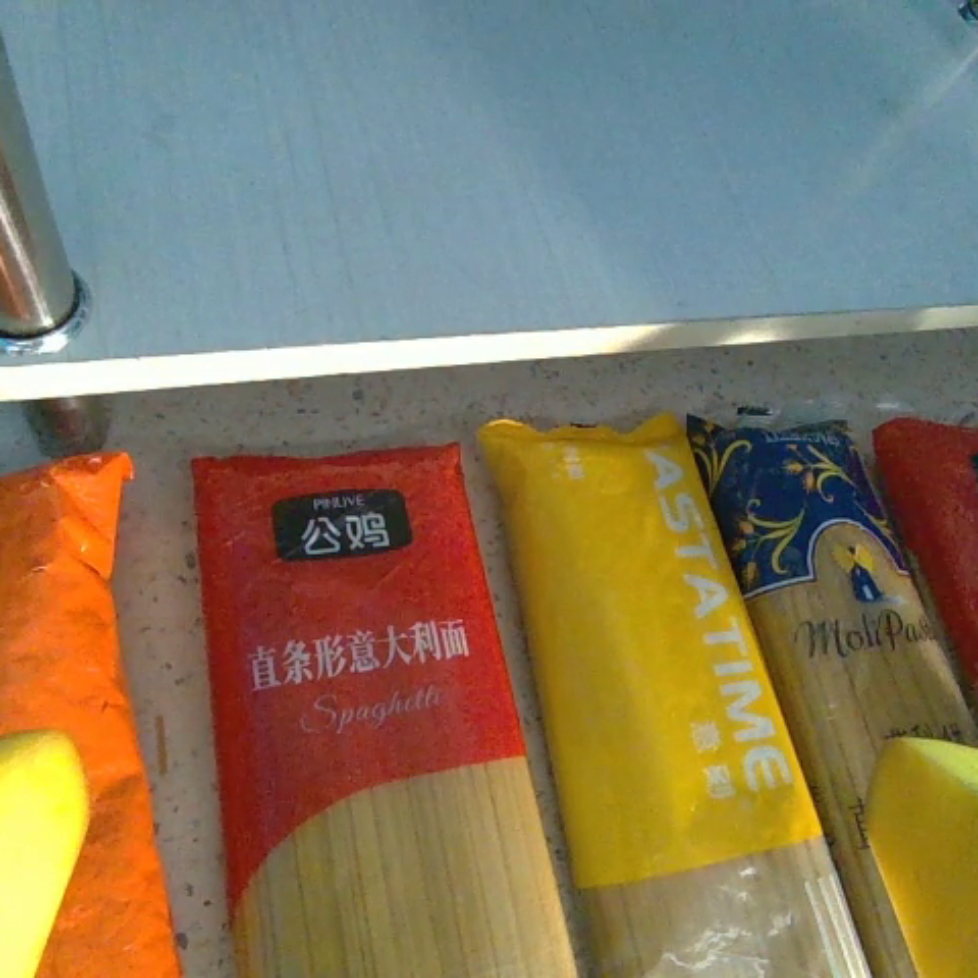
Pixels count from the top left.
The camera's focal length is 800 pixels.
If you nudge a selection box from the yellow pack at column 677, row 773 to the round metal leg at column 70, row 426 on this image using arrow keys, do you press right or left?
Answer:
left
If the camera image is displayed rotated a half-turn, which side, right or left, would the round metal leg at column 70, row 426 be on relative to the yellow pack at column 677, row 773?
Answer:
right
